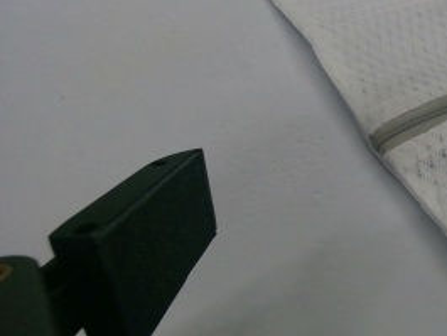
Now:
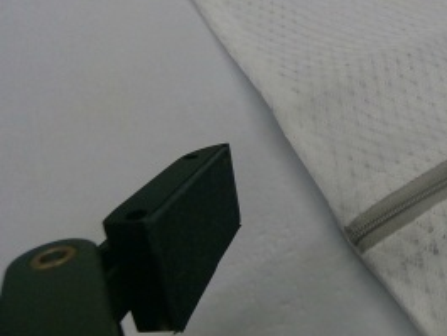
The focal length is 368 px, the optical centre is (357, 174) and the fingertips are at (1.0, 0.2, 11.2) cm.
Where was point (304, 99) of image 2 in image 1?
[339, 40]
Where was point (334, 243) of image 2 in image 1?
[359, 152]
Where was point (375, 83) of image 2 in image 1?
[398, 31]
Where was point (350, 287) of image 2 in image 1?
[370, 186]
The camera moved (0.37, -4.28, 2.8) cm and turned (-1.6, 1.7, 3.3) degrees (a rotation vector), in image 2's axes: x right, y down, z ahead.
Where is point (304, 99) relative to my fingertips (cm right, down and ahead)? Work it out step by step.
In image 1: (339, 40)
Lens distortion: small
Without the rotation = (339, 40) rotated by (1.6, -1.7, -3.3) degrees = (320, 30)
Shift in y = 30 − 99 = -69 px
Pixels from centre = 30 − 174 = -144 px
Depth = (focal length × move down − pixels from centre × move ahead) / shift = (368 × (-4.28) − (-144) × 2.8) / (-69) = (-1575.04 − (-403.2)) / (-69) = -1171.84 / (-69) = 17.0 cm
Right of the camera = (x − centre x) × depth / focal length = (304 − 357) × 17.0 / 368 = -2.4 cm
Down from the camera = (y − centre y) × depth / focal length = (99 − 174) × 17.0 / 368 = -3.5 cm
From the fingertips = (right, down, depth) − fingertips = (-2.4, -3.5, 17.0) − (1.0, 0.2, 11.2) = (-3.4, -3.7, 5.8) cm
Between the fingers? no
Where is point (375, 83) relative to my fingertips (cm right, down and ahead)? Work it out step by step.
In image 1: (398, 31)
Lens distortion: small
Without the rotation = (398, 31) rotated by (1.6, -1.7, -3.3) degrees = (379, 18)
Shift in y = 18 − 83 = -65 px
Pixels from centre = 18 − 174 = -156 px
Depth = (focal length × move down − pixels from centre × move ahead) / shift = (368 × (-4.28) − (-156) × 2.8) / (-65) = (-1575.04 − (-436.8)) / (-65) = -1138.24 / (-65) = 17.5 cm
Right of the camera = (x − centre x) × depth / focal length = (375 − 357) × 17.5 / 368 = 0.9 cm
Down from the camera = (y − centre y) × depth / focal length = (83 − 174) × 17.5 / 368 = -4.3 cm
From the fingertips = (right, down, depth) − fingertips = (0.9, -4.3, 17.5) − (1.0, 0.2, 11.2) = (-0.1, -4.5, 6.3) cm
Between the fingers? no
